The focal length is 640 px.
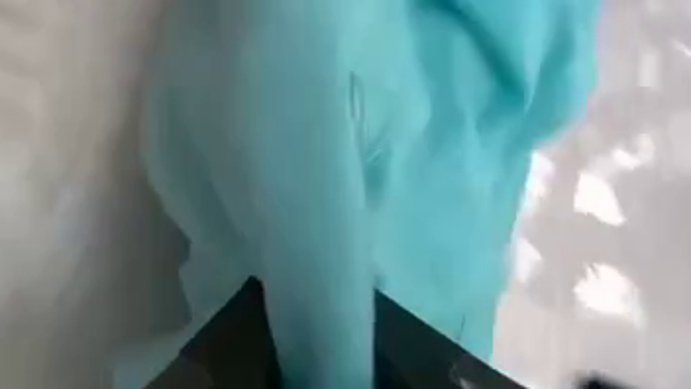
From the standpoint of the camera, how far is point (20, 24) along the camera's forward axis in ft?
0.751

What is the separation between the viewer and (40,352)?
0.212m

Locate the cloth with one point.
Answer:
(377,130)

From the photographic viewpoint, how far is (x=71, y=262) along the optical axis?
0.225 meters

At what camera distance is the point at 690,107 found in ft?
1.602

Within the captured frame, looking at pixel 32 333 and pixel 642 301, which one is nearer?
pixel 32 333

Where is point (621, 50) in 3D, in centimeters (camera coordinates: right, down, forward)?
(17.9, -9.6, 45.2)

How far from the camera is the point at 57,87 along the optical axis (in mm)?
234

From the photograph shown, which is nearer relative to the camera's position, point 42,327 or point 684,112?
point 42,327

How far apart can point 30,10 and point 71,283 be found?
0.353ft

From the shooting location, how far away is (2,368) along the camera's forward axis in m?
0.204

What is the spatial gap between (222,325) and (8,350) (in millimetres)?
164

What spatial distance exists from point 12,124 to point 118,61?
5.1 centimetres

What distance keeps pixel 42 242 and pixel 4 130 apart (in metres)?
0.044

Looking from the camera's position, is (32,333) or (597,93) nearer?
(32,333)

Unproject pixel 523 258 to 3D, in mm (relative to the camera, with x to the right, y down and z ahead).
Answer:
(94, 35, 365)

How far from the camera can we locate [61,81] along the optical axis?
23.5 cm

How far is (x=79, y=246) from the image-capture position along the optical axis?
22.8cm
